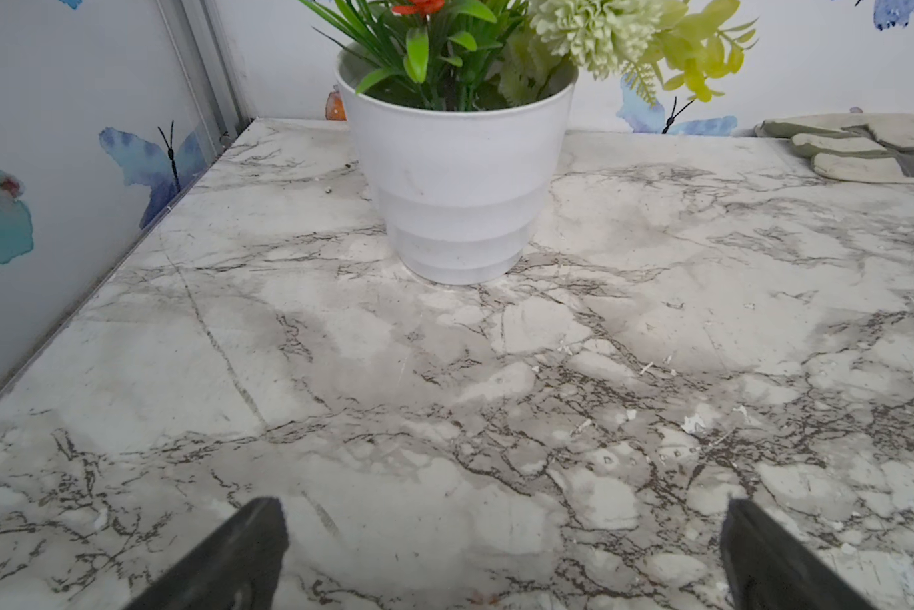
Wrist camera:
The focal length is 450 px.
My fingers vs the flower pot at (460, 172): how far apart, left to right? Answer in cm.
1.7 cm left
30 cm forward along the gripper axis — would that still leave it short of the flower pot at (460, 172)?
Nope
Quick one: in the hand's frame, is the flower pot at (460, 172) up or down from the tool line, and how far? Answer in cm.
2.7 cm up
